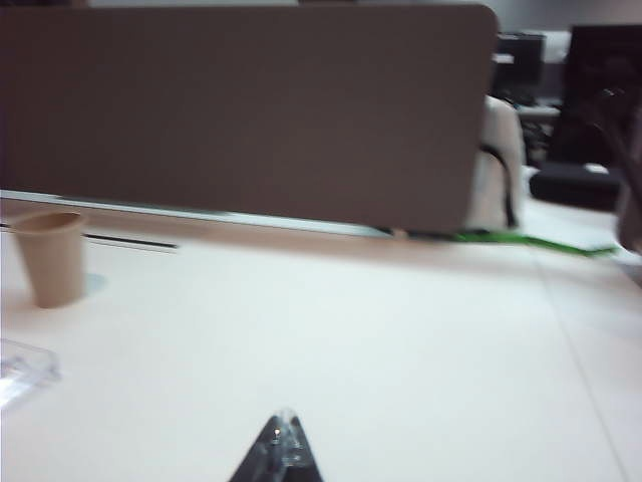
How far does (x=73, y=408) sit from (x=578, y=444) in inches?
15.15

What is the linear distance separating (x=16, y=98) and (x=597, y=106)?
92.4cm

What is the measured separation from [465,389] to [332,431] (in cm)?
12.6

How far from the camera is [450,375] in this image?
0.411 m

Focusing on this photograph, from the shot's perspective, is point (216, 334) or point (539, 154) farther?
point (539, 154)

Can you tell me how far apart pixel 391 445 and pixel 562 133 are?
2.958 meters

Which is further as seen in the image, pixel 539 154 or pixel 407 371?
pixel 539 154

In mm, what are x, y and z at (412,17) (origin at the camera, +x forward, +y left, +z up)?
(606, -114, 293)

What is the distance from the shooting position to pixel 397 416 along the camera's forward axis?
36.0 centimetres

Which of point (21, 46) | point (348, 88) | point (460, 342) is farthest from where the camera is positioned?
point (21, 46)

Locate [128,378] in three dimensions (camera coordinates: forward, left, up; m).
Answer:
(0.397, 0.171, -0.120)

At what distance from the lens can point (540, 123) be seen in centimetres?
341.9

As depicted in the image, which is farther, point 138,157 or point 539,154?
point 539,154

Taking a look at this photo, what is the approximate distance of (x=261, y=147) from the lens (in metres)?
0.725

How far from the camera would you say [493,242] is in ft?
2.402

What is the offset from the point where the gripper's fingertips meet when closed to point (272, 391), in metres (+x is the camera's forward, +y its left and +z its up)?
(0.289, 0.037, -0.090)

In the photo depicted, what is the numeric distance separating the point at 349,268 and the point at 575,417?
1.065 ft

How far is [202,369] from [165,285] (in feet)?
0.614

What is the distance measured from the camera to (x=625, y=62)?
246.6 centimetres

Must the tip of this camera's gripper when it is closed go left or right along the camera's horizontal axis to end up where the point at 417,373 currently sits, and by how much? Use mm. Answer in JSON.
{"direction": "right", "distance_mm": 91}

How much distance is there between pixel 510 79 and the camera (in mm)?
3505

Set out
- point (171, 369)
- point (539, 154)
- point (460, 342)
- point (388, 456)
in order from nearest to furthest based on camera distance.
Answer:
point (388, 456) < point (171, 369) < point (460, 342) < point (539, 154)

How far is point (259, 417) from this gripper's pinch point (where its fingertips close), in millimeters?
282

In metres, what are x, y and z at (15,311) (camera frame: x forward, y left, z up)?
(0.499, 0.339, -0.079)

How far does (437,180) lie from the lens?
2.216 feet

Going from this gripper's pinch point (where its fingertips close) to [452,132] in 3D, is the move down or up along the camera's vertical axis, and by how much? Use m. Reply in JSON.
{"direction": "up", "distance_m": 0.189}

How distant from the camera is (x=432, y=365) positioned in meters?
0.425
